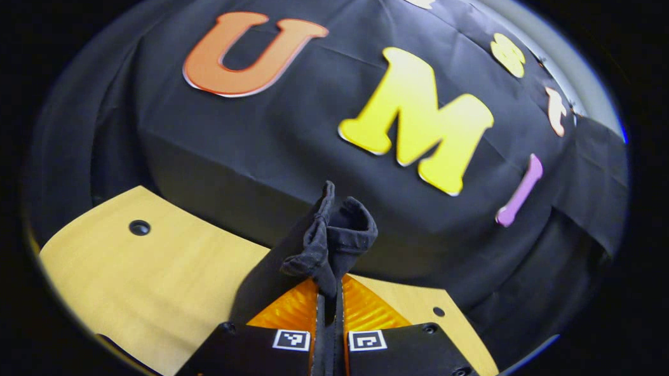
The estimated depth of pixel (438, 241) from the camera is five hundred twenty-four millimetres.
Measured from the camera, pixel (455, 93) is three hundred eighty-four millimetres away.
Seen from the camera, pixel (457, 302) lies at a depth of seven hundred one millimetres.
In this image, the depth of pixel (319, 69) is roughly three hundred sixty-two millimetres.
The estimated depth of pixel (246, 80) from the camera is three hundred fifty-five millimetres.
